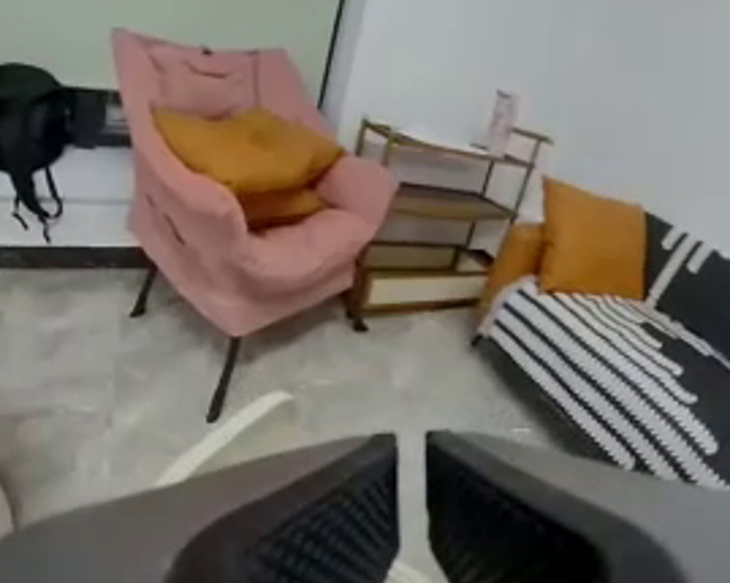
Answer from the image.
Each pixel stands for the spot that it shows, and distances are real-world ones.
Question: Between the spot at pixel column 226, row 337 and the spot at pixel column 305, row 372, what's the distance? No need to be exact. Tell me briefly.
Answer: The distance is about 29 cm.

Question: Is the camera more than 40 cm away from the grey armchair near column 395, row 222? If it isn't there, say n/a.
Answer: n/a

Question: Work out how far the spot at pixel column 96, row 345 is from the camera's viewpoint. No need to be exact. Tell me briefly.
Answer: Around 113 cm.

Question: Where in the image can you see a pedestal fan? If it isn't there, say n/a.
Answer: n/a

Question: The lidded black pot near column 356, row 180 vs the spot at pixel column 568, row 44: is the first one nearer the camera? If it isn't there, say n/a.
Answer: n/a

